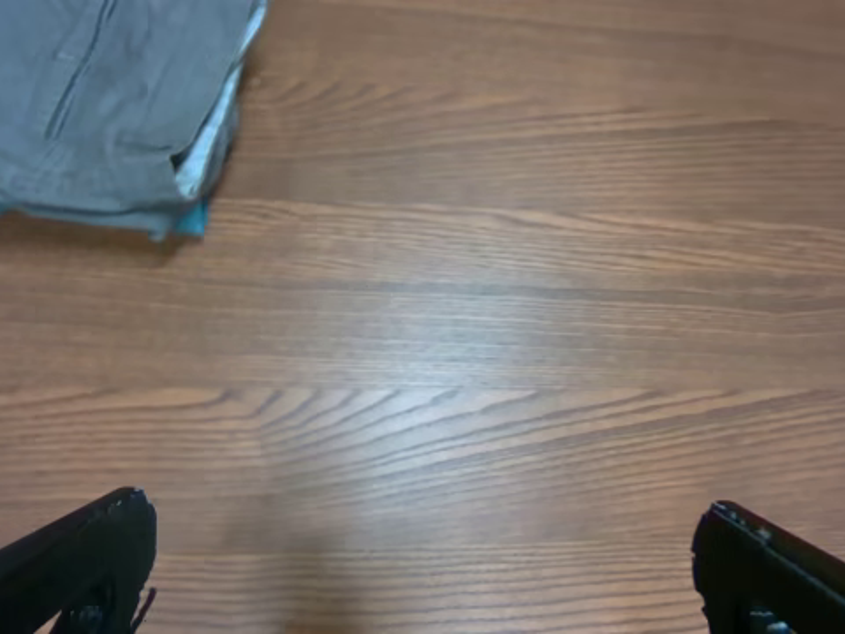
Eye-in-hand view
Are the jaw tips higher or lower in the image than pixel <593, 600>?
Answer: higher
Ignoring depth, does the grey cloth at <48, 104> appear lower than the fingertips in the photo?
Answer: no
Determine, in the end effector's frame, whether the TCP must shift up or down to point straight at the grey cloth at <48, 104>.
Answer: up
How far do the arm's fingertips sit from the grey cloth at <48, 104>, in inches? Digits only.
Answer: 17.6
